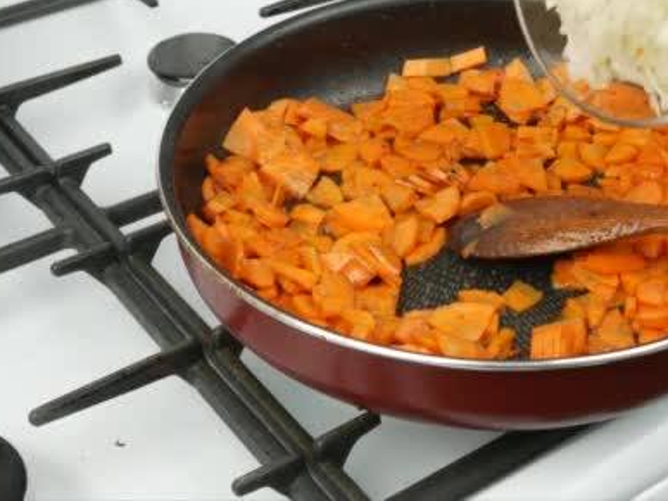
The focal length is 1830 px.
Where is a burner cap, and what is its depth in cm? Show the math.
Location: (185, 56)
Endpoints: (151, 69), (230, 40)
Size in pixels = √((230 - 151)² + (69 - 40)²) = 84 px
Actual size ≈ 4.2 cm
Distance from the camera = focal length × actual size / size in pixels = 1830 × 4.2 / 84 = 91.5 cm
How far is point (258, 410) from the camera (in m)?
0.721
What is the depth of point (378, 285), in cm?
77.7
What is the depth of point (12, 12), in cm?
94.1
